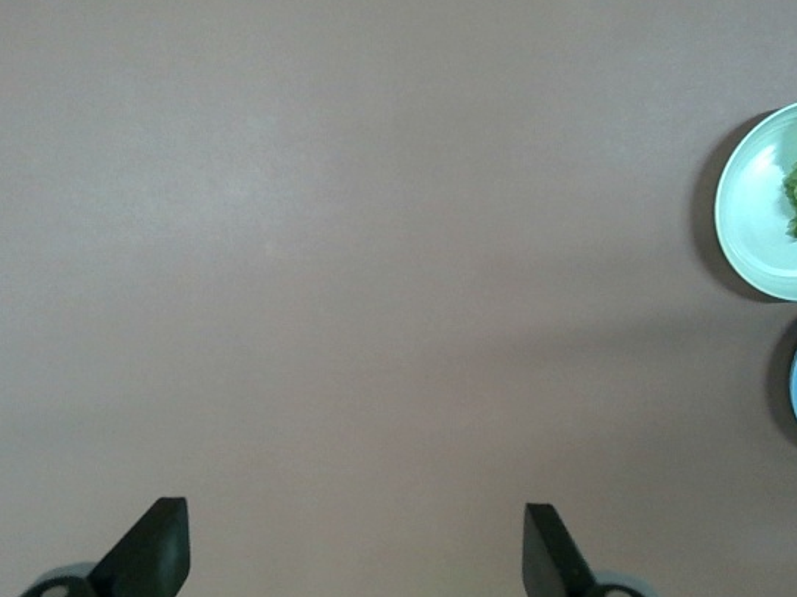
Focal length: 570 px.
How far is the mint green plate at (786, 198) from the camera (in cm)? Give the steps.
Real span ≈ 18.6 cm
Edges: (786, 108), (786, 299)
Apparent span = 299 - 108 = 191 px
Distance from the camera = focal length × real span / apparent span = 570 × 18.6 / 191 = 55.5 cm
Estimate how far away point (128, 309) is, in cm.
61.0
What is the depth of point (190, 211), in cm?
59.1
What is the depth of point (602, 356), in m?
0.606
